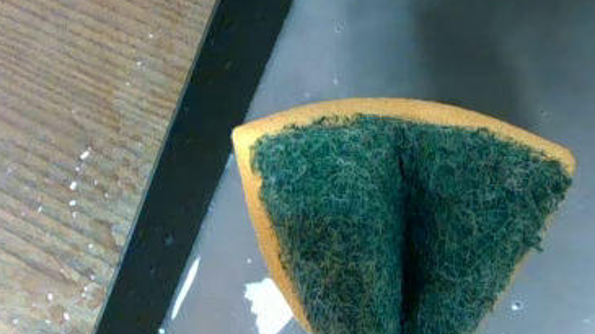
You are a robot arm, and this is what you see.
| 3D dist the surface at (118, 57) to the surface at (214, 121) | 5.4cm. |
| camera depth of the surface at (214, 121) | 18.2cm. |
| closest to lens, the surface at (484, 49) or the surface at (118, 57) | The surface at (484, 49). |
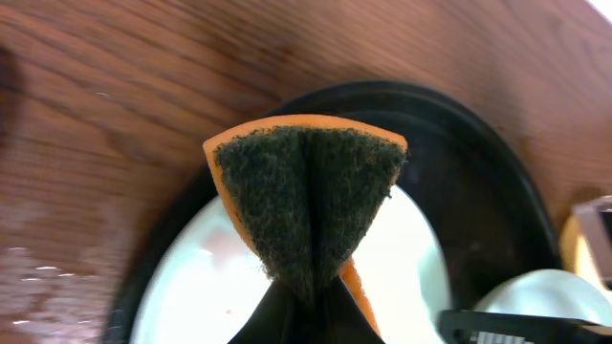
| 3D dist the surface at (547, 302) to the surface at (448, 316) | 12.9cm. |
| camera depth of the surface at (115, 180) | 14.9cm. |
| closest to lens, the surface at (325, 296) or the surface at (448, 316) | The surface at (325, 296). |
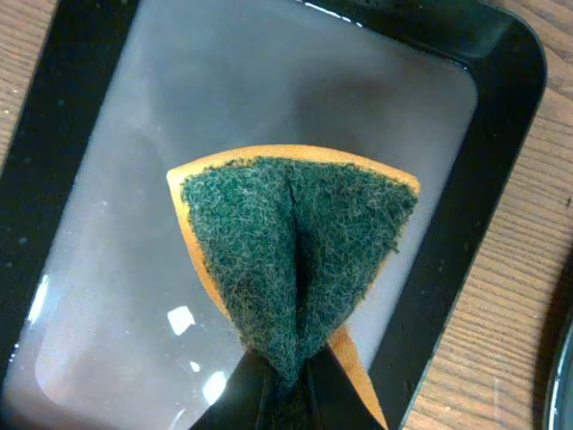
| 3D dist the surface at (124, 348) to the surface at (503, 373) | 19.4cm. |
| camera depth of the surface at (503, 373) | 19.7cm. |
